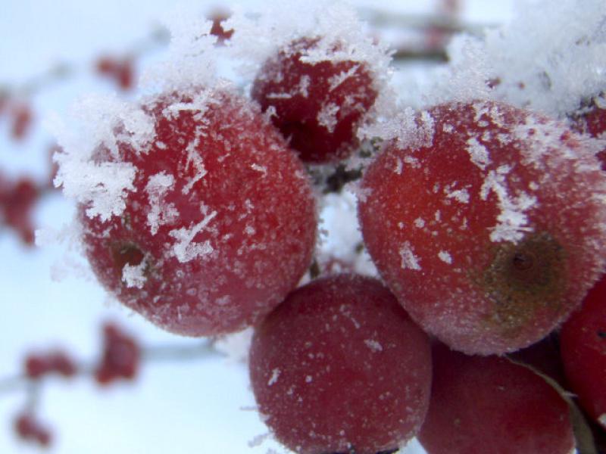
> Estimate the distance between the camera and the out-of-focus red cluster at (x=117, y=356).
The distance between the lens and the out-of-focus red cluster at (x=117, y=356) is 10.1 inches.
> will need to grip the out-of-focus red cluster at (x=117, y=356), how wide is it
The width of the out-of-focus red cluster at (x=117, y=356) is 0.6 inches.
